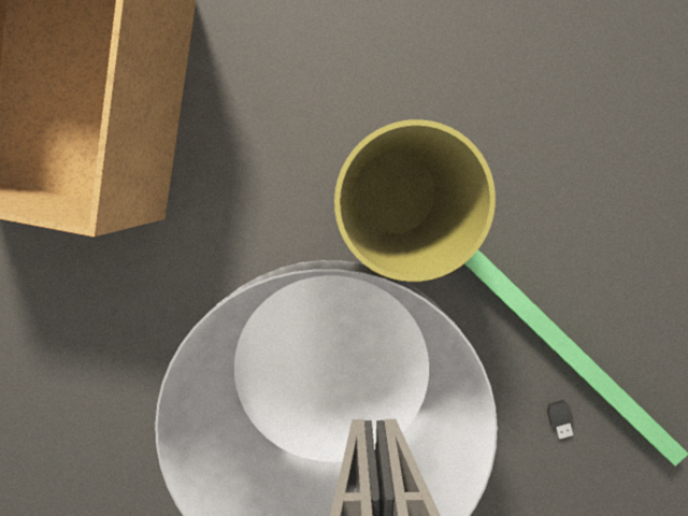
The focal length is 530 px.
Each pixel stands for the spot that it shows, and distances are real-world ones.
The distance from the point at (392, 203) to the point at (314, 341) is 0.130 meters.
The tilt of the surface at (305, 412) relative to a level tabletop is 0 degrees.
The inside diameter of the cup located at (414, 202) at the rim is 0.082 meters.
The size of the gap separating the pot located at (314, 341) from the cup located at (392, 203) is 0.005 meters.
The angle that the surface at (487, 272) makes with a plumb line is 90 degrees.
